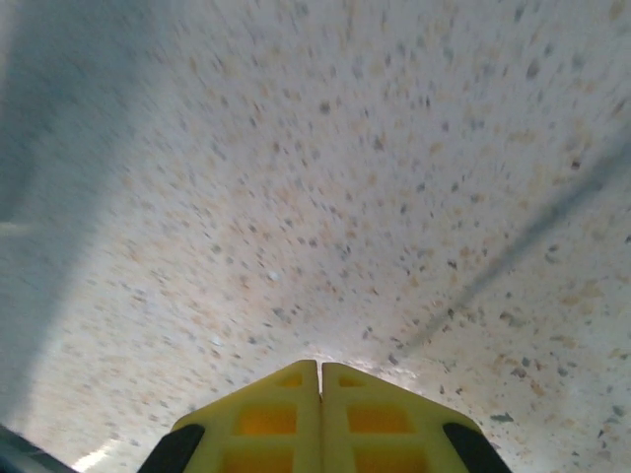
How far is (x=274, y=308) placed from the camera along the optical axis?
14.6cm

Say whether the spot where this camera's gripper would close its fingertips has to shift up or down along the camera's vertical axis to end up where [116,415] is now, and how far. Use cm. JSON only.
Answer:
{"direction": "down", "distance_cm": 5.5}

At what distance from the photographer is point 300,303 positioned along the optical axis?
0.14m

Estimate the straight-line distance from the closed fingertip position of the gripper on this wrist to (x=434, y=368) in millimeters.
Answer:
43

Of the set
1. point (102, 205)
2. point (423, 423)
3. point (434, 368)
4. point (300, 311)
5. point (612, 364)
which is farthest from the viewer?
point (102, 205)

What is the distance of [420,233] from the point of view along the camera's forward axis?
11.8cm

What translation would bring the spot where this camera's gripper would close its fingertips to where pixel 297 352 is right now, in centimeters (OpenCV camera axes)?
(-0.9, 0.6, 4.8)

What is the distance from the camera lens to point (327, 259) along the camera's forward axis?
0.13 meters

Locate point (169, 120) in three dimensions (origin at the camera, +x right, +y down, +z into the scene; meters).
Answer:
(-0.065, -0.053, 0.170)

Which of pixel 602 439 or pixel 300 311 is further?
pixel 300 311

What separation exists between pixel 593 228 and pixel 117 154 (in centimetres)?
19.5

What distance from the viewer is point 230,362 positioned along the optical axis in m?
0.16

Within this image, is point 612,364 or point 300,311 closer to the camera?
point 612,364

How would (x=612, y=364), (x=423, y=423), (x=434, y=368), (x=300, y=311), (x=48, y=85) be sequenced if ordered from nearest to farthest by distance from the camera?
(x=423, y=423)
(x=612, y=364)
(x=434, y=368)
(x=300, y=311)
(x=48, y=85)

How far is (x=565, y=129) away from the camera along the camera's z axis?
0.326 ft

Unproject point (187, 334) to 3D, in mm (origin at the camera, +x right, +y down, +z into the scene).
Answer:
(-57, 41, 169)

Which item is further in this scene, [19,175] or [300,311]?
[19,175]

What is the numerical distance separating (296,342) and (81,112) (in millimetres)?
168

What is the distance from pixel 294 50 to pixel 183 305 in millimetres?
114

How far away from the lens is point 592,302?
9.8 cm

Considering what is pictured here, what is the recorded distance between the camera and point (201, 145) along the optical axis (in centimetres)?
16.1

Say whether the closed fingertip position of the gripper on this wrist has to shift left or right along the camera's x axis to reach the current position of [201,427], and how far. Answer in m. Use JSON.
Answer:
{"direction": "left", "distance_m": 0.021}

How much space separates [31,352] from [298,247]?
0.21m

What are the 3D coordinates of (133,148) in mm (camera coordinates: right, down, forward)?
(-87, -44, 182)

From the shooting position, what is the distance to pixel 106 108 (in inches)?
7.52

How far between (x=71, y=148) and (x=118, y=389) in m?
0.13

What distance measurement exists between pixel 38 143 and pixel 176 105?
0.380ft
